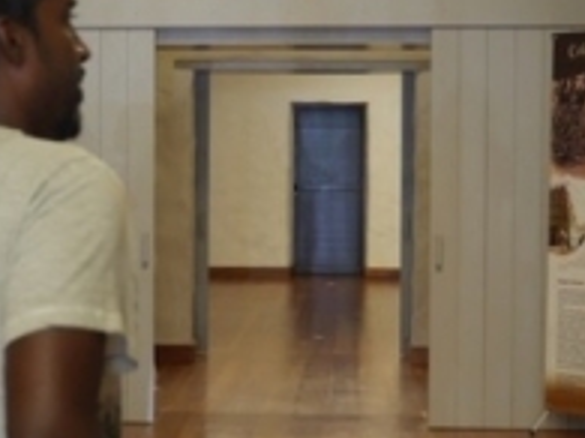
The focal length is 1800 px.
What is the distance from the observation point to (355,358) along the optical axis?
13.6 meters

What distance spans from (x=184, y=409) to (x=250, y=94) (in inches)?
421

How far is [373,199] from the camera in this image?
2135 centimetres

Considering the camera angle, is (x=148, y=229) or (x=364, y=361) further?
(x=364, y=361)

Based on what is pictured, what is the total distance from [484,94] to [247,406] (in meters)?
2.46

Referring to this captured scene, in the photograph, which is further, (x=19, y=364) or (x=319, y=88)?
(x=319, y=88)

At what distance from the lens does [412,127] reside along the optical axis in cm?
1322

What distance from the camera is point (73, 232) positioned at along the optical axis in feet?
5.21

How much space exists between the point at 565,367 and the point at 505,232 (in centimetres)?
88

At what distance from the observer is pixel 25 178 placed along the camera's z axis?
162cm

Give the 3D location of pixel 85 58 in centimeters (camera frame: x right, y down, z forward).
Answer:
(-20, -16, 177)

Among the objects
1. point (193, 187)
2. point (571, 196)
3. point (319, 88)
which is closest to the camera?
point (571, 196)

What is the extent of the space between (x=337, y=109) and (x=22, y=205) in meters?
19.9

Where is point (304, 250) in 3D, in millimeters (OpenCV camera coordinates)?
(138, 377, 21620)

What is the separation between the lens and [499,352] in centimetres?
1022

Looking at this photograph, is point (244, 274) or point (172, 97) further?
point (244, 274)

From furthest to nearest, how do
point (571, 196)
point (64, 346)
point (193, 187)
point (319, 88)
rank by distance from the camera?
point (319, 88)
point (193, 187)
point (571, 196)
point (64, 346)

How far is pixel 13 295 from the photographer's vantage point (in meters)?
1.58

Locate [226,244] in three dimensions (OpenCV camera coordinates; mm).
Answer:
(-783, 302, 21338)

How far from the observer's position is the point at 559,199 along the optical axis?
9585 mm

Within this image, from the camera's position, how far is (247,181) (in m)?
21.2

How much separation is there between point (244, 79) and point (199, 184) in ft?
27.0

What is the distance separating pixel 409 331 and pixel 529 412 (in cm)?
352
